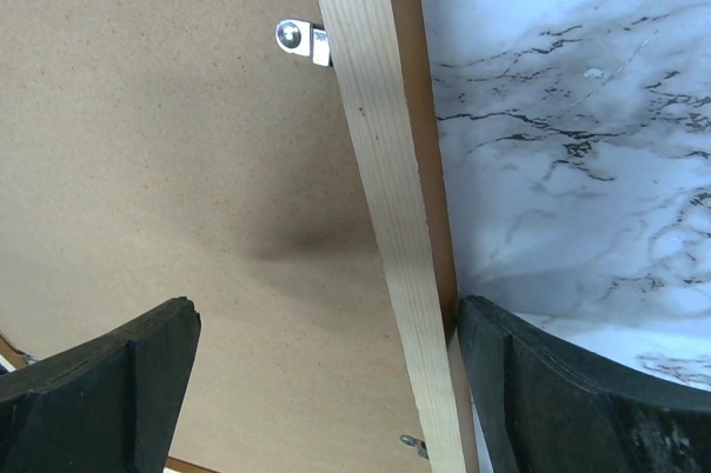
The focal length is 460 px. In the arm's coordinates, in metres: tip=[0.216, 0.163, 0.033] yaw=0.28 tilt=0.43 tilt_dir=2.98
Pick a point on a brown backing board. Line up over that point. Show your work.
Brown backing board: pixel (158, 155)
Where the gripper would land: (346, 274)
Gap right in the picture ~ -0.068 m
Gap up in the picture ~ 0.034 m
Picture right, in the arm's axes = (cos(yaw), sin(yaw)) = (cos(0.28), sin(0.28)) = (0.961, 0.276)
Picture up, in the arm's axes = (-sin(yaw), cos(yaw)) = (-0.276, 0.961)
Move = gap right * picture right + gap up * picture up = -0.068 * (0.961, 0.276) + 0.034 * (-0.276, 0.961) = (-0.075, 0.014) m
New position = tip + move = (0.216, 0.163) + (-0.075, 0.014) = (0.141, 0.177) m
Length of the move = sqrt((-0.075)**2 + 0.014**2) = 0.076 m
Lined up before the move (within 0.02 m)? 0.076 >= 0.02, so no
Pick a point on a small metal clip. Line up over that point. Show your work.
Small metal clip: pixel (299, 38)
Where the gripper would land: (346, 274)
Gap right in the picture ~ -0.011 m
Gap up in the picture ~ 0.077 m
Picture right, in the arm's axes = (cos(yaw), sin(yaw)) = (cos(0.28), sin(0.28)) = (0.961, 0.276)
Picture up, in the arm's axes = (-sin(yaw), cos(yaw)) = (-0.276, 0.961)
Move = gap right * picture right + gap up * picture up = -0.011 * (0.961, 0.276) + 0.077 * (-0.276, 0.961) = (-0.032, 0.071) m
New position = tip + move = (0.216, 0.163) + (-0.032, 0.071) = (0.184, 0.234) m
Length of the move = sqrt((-0.032)**2 + 0.071**2) = 0.078 m
Lined up before the move (within 0.02 m)? 0.078 >= 0.02, so no
